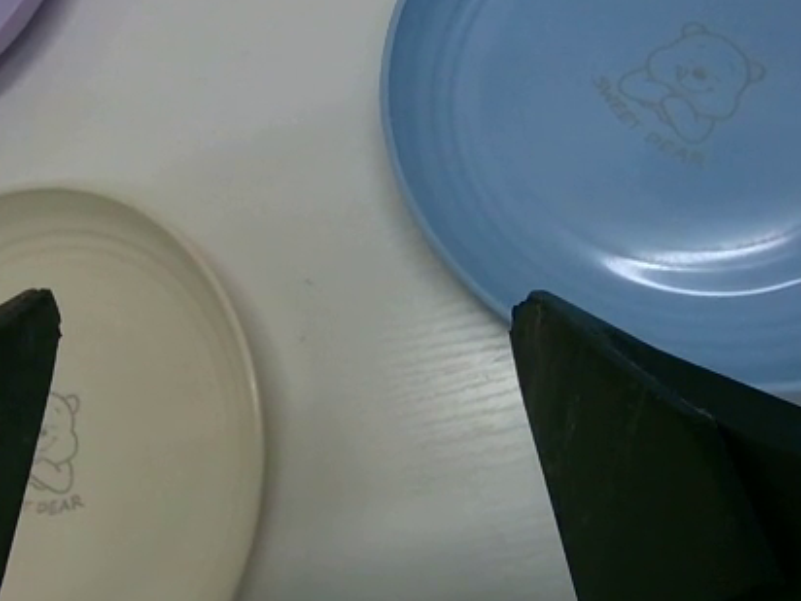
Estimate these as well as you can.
### Suppose the cream plate seen at column 137, row 528 gets nudged to the right in the picture; would it end up more centred?
Yes

### Suppose another picture is butted against this photo's left edge. Is the blue plate seen at column 642, row 74 nearer that shared border than the opposite edge?
No

### Suppose you stand behind the camera facing the same way. Which shoulder, left or right, is the blue plate seen at column 642, row 74 closer to?
Right

